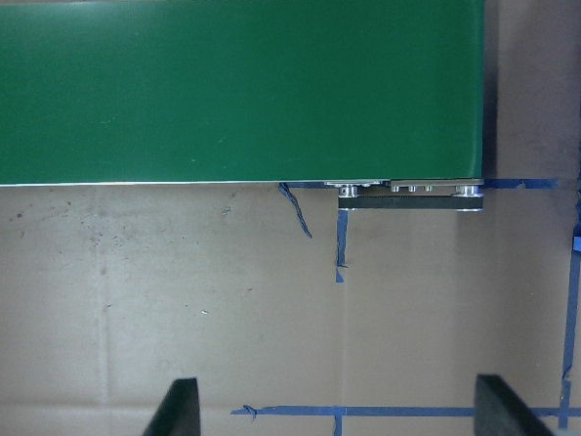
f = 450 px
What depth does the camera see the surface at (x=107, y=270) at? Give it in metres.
I'd say 0.472 m.
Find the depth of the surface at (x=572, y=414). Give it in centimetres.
46.4 cm or so.
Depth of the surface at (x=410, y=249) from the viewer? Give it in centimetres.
45.6 cm or so.
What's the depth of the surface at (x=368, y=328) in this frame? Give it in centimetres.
Somewhere near 46.6 cm.
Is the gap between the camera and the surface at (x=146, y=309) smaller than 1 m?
Yes
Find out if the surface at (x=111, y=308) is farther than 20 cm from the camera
Yes
